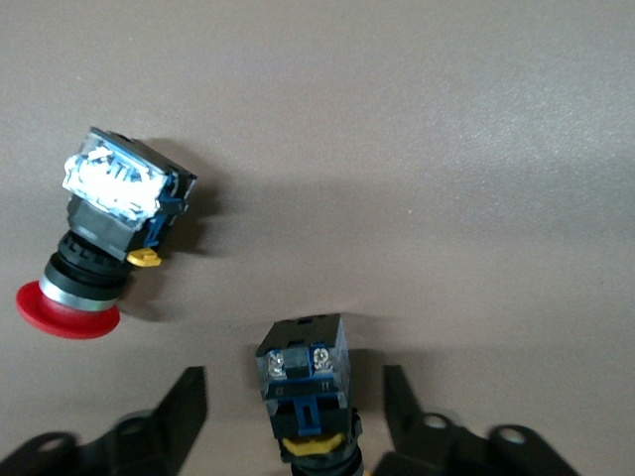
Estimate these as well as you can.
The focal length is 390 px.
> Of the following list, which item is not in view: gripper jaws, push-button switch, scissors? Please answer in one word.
Scissors
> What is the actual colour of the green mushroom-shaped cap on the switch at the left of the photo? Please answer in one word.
Red
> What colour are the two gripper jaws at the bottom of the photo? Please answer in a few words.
They are black.
> please estimate depth for the point @ <309, 387>
A rough figure will do.
about 0.14 metres
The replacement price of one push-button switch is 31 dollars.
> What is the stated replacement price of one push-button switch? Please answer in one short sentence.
The stated replacement price is 31 dollars.
> Which is more close to camera, point <230, 404> or point <617, 129>?
point <617, 129>
> If I drew a straight line from the point @ <309, 387> to point <489, 123>, how long would it be? A rough figure will do.
about 0.12 metres
